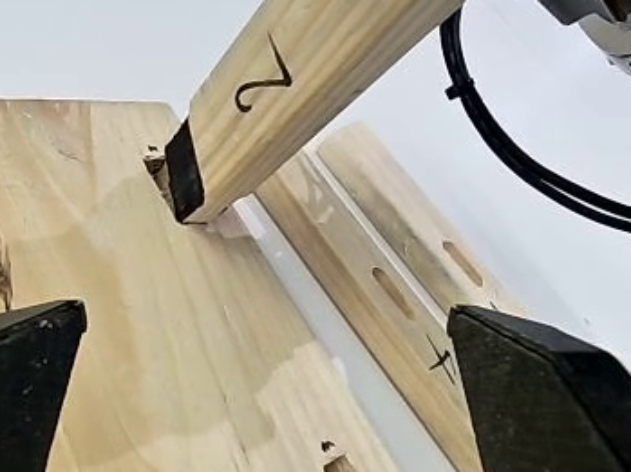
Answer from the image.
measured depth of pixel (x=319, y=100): 0.163 m
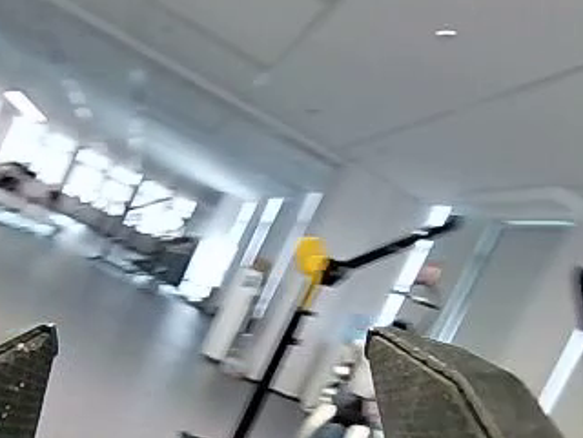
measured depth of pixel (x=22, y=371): 0.080 m
